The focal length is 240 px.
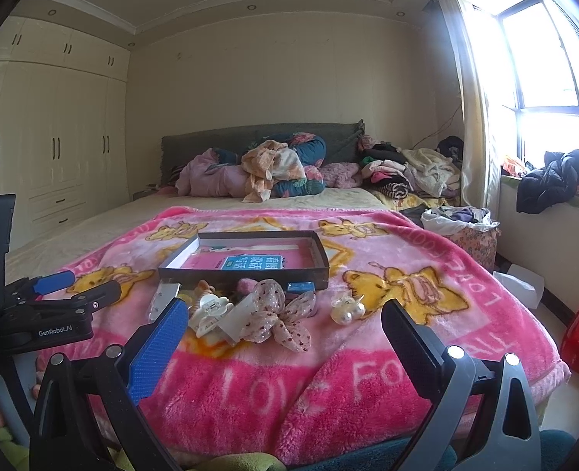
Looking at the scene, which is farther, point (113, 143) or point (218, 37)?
point (113, 143)

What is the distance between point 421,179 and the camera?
5.229 ft

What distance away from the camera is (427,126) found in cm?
218.7

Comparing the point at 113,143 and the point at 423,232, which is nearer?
the point at 423,232

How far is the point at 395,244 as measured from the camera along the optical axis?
578mm

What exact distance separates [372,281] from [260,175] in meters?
1.174

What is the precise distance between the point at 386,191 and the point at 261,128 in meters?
1.390

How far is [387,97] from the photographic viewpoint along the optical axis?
2150mm

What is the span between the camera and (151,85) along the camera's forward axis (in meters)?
2.202

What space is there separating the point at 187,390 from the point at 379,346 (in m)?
0.219

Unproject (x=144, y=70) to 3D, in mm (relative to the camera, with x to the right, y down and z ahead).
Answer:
(-1920, -2195, 2129)

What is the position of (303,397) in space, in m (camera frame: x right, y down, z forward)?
(0.014, 0.155, 0.188)

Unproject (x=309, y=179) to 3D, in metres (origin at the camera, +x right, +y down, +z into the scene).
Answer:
(0.124, -0.347, 1.448)

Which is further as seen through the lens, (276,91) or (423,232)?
(276,91)

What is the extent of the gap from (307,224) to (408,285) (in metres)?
0.461

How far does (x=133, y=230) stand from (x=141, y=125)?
254.1 cm

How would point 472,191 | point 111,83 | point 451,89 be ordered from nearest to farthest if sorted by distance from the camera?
point 472,191 < point 451,89 < point 111,83

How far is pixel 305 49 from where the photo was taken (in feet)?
6.707

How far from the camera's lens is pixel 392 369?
8.27 inches

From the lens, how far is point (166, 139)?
226.5 centimetres

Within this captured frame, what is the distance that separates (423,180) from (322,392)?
180.8 centimetres

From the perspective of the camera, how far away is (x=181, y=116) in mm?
2336

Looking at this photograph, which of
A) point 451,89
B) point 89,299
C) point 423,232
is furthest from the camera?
point 451,89
